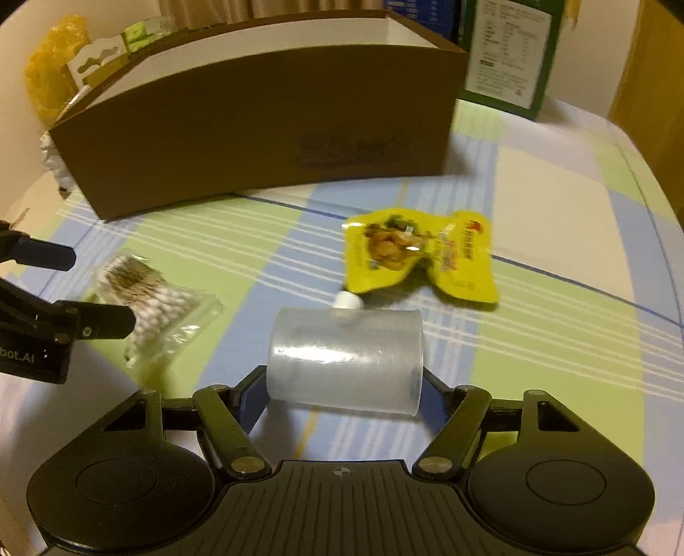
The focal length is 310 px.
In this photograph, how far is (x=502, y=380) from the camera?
15.9cm

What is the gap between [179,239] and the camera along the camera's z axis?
8.99 inches

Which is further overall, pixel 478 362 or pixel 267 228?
pixel 267 228

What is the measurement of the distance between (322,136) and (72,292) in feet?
0.803

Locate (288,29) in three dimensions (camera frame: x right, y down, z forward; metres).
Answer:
(-0.067, -0.338, 0.298)

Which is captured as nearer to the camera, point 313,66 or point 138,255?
point 313,66

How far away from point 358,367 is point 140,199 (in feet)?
0.804

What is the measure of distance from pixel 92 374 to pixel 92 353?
16mm

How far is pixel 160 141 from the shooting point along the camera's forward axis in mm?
193

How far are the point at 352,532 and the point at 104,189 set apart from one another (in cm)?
30.6

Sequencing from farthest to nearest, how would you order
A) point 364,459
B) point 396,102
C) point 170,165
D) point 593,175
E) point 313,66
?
point 593,175, point 170,165, point 396,102, point 313,66, point 364,459

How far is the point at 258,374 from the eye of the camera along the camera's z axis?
0.123m

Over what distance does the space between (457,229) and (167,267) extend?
21.2 cm

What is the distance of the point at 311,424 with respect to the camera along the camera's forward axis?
0.151 metres

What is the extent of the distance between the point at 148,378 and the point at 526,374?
0.736 feet

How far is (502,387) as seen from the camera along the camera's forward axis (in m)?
0.157

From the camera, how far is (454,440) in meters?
0.067

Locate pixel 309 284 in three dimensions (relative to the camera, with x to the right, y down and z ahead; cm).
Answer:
(-2.0, -0.7, 20.0)

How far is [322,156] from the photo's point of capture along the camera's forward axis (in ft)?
0.754

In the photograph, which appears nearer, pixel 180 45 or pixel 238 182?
pixel 238 182

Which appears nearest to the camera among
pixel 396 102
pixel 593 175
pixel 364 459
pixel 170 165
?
pixel 364 459

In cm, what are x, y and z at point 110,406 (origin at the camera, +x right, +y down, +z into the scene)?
(-14.4, 6.9, 15.1)

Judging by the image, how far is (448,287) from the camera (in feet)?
0.597
